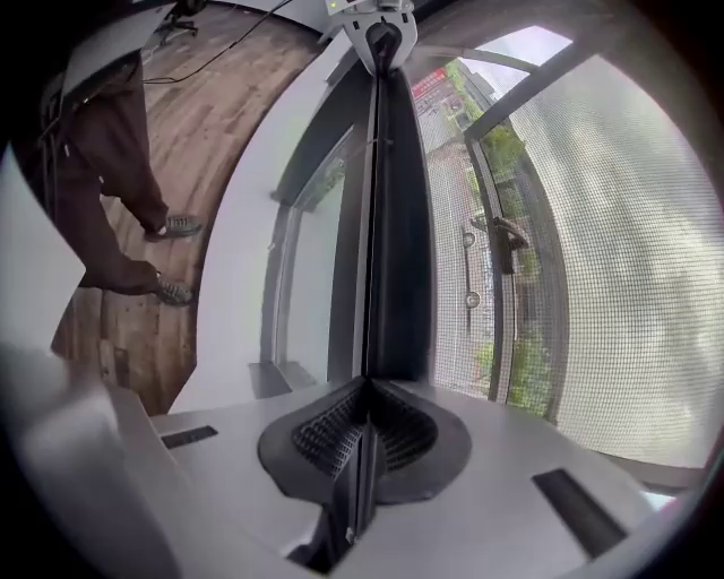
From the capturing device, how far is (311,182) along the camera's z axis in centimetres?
68.6

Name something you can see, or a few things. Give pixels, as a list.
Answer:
- handle (502, 231)
- bar (391, 226)

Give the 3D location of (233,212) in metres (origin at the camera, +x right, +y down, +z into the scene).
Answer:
(-0.645, -0.403, 0.674)

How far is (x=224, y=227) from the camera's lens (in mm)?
652

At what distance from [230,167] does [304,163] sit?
0.55m

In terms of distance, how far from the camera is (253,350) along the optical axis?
72.2 centimetres

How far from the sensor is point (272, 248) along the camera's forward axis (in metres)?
0.81

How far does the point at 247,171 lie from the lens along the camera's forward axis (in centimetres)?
69.6

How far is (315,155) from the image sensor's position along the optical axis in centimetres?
54.3

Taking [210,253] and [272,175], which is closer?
[210,253]

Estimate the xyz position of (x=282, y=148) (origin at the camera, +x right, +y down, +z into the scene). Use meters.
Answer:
(-0.502, -0.889, 0.798)

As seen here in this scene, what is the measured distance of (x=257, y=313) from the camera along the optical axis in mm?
748

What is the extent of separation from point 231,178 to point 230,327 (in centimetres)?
76.2

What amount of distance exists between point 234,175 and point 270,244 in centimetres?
43.9

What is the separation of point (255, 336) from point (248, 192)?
0.74 metres

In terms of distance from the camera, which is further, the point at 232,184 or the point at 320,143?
the point at 232,184

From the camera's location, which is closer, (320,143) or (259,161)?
(320,143)

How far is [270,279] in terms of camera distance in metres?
0.80
